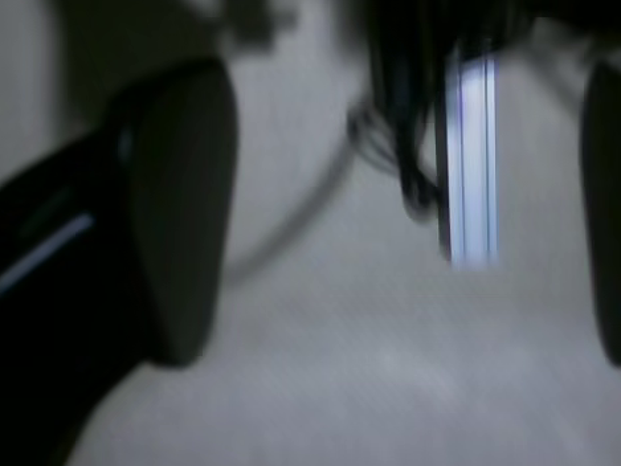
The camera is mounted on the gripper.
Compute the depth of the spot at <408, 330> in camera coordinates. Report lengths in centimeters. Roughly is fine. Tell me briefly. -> The spot at <408, 330> has a depth from the camera of 21 centimeters.
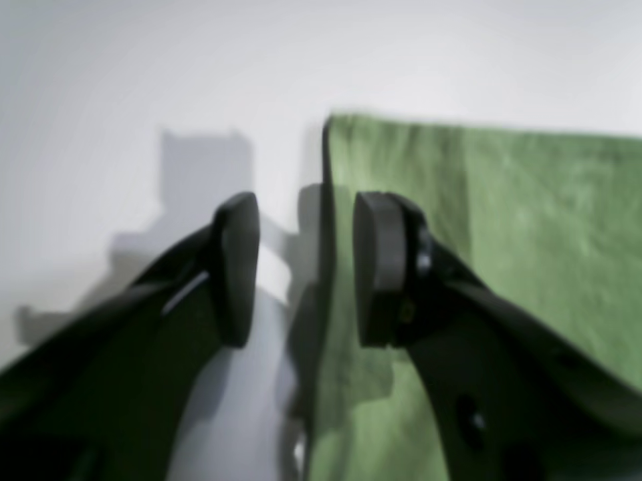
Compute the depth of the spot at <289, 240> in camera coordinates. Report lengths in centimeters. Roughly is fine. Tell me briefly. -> The spot at <289, 240> has a depth from the camera of 15 centimeters.
